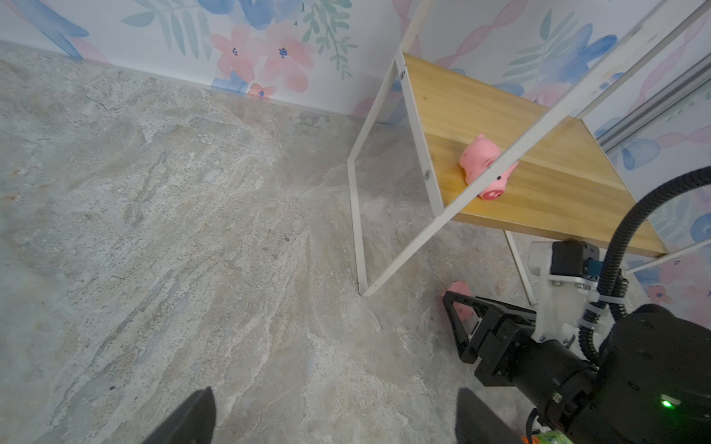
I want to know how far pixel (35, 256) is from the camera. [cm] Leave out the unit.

23.5

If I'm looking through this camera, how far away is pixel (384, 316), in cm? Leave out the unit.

34.5

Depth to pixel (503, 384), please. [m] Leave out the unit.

0.295

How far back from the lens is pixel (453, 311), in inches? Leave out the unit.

13.8

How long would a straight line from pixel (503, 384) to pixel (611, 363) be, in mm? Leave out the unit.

120

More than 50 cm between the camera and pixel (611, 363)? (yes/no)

no

